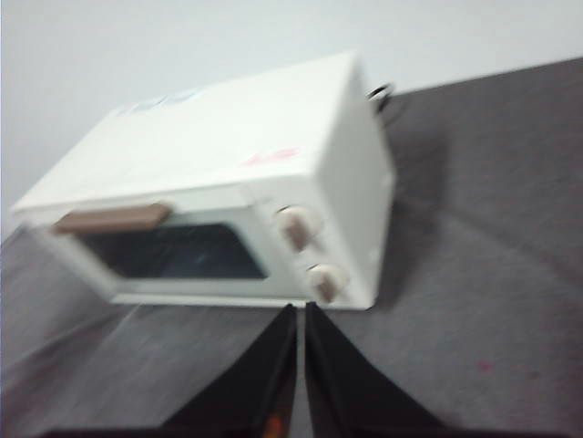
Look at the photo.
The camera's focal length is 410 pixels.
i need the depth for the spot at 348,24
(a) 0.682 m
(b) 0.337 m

a

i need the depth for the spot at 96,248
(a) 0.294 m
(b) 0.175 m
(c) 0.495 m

c

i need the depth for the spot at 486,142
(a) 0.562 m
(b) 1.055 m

a

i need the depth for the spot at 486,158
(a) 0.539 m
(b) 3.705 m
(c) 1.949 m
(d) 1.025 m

a

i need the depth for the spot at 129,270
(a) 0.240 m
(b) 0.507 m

b

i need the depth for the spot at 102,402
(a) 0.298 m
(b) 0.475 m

b

